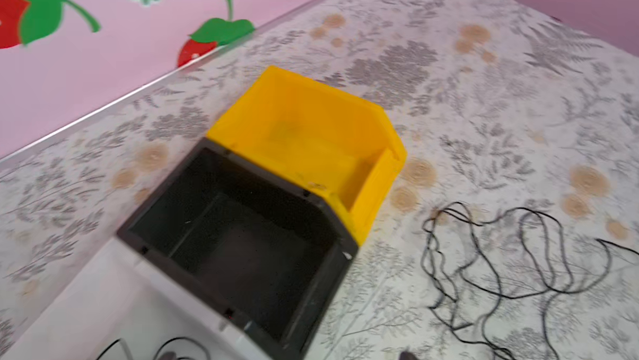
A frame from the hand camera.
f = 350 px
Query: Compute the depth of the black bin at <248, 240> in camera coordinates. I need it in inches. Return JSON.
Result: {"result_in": 14.9}
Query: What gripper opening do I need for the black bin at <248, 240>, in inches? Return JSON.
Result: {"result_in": 4.6}
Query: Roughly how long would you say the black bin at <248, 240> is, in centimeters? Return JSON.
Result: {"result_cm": 18.1}
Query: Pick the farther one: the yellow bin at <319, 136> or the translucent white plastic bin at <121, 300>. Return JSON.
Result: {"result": "yellow bin"}
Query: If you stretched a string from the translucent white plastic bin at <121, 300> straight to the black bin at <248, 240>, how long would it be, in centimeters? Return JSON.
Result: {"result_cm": 12.9}
